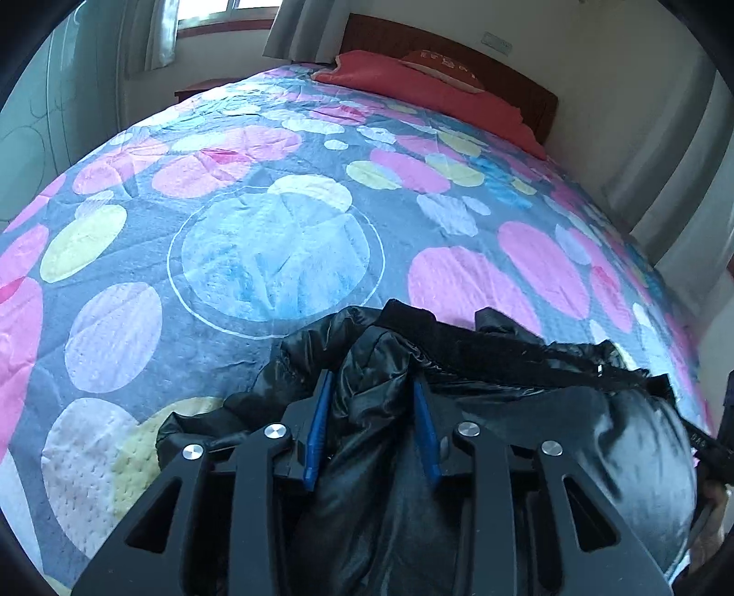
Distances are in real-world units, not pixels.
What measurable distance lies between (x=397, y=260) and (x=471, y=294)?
0.067 m

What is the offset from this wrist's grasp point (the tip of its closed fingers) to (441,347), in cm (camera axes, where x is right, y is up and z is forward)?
(3.6, 1.5, 0.7)

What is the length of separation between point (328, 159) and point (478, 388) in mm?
298

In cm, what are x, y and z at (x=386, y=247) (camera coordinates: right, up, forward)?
(1.3, 4.8, 22.2)

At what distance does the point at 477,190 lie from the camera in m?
0.371

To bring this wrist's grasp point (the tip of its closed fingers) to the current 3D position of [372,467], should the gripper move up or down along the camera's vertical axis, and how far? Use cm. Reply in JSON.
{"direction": "down", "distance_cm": 2.3}

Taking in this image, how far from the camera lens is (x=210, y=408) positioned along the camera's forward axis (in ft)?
0.366

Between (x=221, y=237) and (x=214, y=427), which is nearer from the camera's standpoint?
(x=214, y=427)

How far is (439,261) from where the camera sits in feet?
0.758

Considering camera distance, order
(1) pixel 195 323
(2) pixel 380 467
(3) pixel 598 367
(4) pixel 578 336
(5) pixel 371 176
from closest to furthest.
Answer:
1. (2) pixel 380 467
2. (1) pixel 195 323
3. (3) pixel 598 367
4. (4) pixel 578 336
5. (5) pixel 371 176

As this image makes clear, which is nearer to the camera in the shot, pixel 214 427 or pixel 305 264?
pixel 214 427

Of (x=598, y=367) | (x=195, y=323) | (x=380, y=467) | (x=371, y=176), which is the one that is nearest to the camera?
(x=380, y=467)

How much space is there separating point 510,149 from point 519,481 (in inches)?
38.23

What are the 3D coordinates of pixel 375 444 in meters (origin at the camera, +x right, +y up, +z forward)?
(0.002, -0.052, 0.098)

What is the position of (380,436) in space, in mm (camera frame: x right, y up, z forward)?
(4, -50, 101)

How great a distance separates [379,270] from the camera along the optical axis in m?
0.203

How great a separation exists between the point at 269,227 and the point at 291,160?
0.138 m

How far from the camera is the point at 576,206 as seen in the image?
57.8 cm

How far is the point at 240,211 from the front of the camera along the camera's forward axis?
20.4cm

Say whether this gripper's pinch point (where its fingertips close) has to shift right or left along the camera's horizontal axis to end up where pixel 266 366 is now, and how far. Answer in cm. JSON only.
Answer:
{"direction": "left", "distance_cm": 4.9}

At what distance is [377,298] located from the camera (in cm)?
18.6

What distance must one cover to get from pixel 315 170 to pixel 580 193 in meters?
1.017

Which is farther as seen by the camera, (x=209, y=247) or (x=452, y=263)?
(x=452, y=263)

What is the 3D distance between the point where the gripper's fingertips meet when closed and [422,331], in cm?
3.5

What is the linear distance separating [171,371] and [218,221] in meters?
0.127

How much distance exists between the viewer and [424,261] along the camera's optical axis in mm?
225

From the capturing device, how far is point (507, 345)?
0.148 meters
